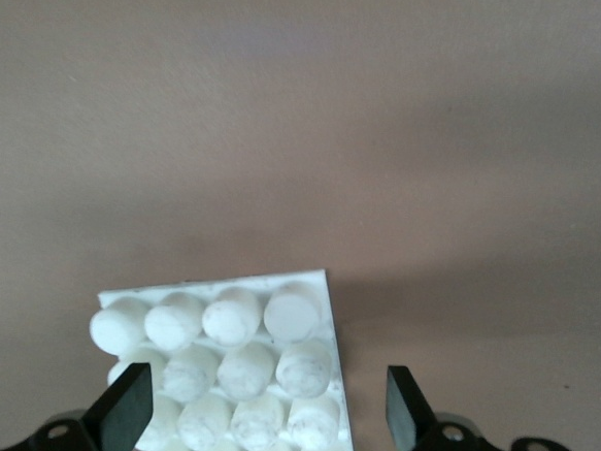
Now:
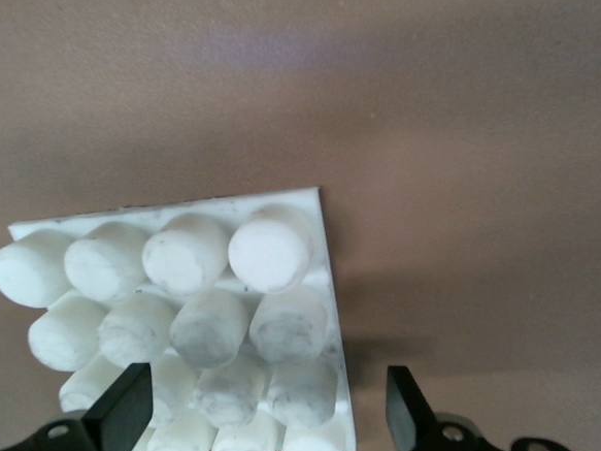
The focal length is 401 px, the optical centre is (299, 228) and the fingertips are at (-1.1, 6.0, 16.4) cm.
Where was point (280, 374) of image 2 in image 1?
[297, 405]
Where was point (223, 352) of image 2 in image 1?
[256, 388]
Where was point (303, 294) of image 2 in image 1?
[315, 345]
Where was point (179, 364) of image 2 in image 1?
[220, 400]
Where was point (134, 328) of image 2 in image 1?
[191, 371]
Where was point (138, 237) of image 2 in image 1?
[198, 304]
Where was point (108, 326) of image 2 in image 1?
[172, 369]
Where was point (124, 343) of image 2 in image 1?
[183, 382]
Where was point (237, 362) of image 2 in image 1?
[265, 397]
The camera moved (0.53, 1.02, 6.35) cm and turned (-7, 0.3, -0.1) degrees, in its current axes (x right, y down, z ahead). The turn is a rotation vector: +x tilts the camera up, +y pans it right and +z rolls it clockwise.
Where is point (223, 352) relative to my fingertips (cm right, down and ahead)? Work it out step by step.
Same point in image 1: (256, 388)
Lens distortion: small
Corrected for the turn = (256, 388) rotated by (7, -0.3, 0.1) degrees = (255, 334)
Parallax in x = 255 − 223 = 32 px
Pixels from centre = 255 − 299 = -44 px
Depth = (focal length × move right − pixels from centre × move ahead) / parallax = (401 × 0.53 − (-44) × 6.35) / 32 = (212.53 − (-279.4)) / 32 = 491.93 / 32 = 15.4 cm
Right of the camera = (x − centre x) × depth / focal length = (223 − 299) × 15.4 / 401 = -2.9 cm
Down from the camera = (y − centre y) × depth / focal length = (352 − 228) × 15.4 / 401 = 4.8 cm
From the fingertips = (right, down, depth) − fingertips = (-2.9, 4.8, 15.4) − (-1.1, 6.0, 16.4) = (-1.8, -1.2, -1.0) cm
Between the fingers? maybe
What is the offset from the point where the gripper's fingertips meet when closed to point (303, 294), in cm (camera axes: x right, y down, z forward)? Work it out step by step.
Same point in image 1: (315, 345)
Lens distortion: small
Corrected for the turn = (315, 345) rotated by (7, -0.3, 0.1) degrees = (312, 293)
Parallax in x = 312 − 303 = 9 px, too small to triangulate
Depth by eye ≈ 14.6 cm
Right of the camera = (x − centre x) × depth / focal length = (303 − 299) × 14.6 / 401 = 0.1 cm
Down from the camera = (y − centre y) × depth / focal length = (294 − 228) × 14.6 / 401 = 2.4 cm
From the fingertips = (right, down, depth) − fingertips = (0.1, 2.4, 14.6) − (-1.1, 6.0, 16.4) = (1.2, -3.6, -1.8) cm
Between the fingers? no
